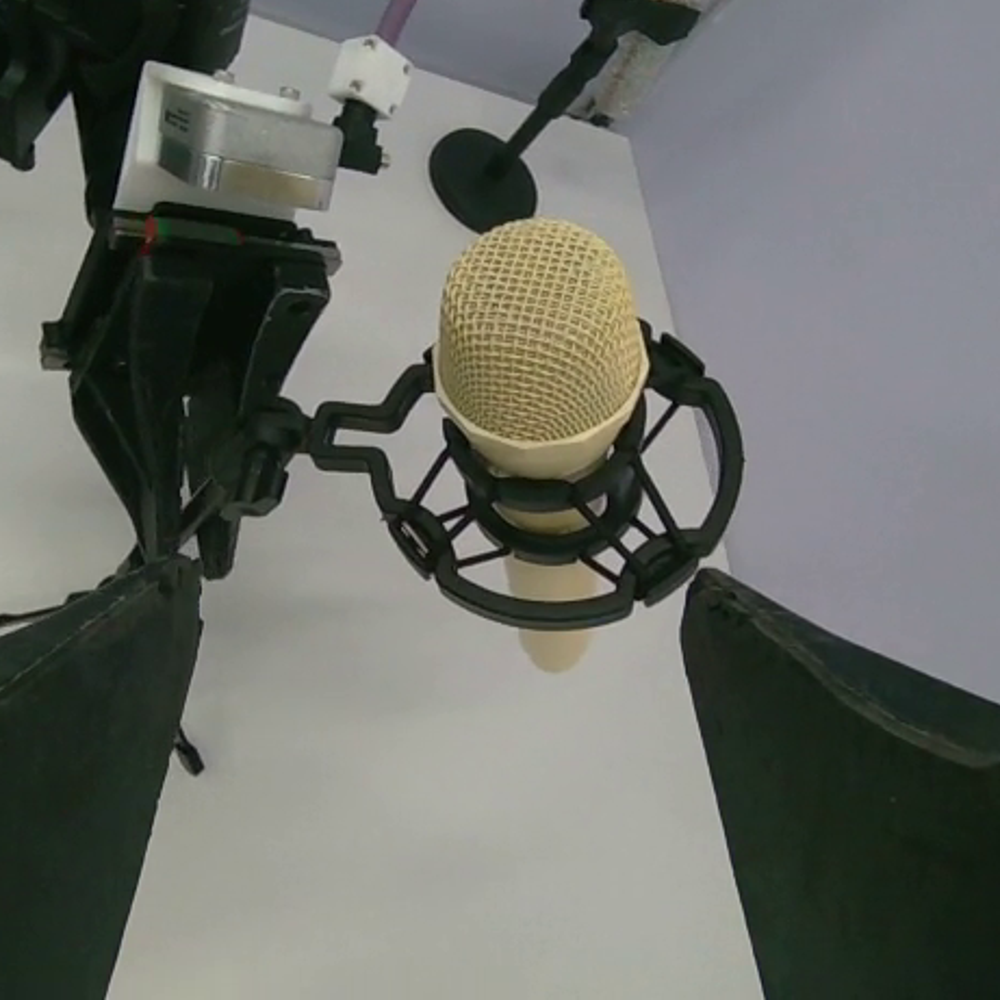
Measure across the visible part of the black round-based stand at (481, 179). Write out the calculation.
Actual size: about 8.4 cm
Edges: (440, 200), (521, 159)
Size in pixels = sqrt((521 - 440)^2 + (200 - 159)^2) = 91 px
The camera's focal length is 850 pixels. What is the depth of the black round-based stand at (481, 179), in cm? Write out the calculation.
Distance = focal length * actual size / size in pixels = 850 * 8.4 / 91 = 78.5 cm
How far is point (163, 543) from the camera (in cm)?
30.4
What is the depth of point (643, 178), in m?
0.900
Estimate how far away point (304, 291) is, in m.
0.284
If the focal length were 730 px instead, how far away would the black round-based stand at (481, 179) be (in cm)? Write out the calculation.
Distance = focal length * actual size / size in pixels = 730 * 8.4 / 91 = 67.4 cm
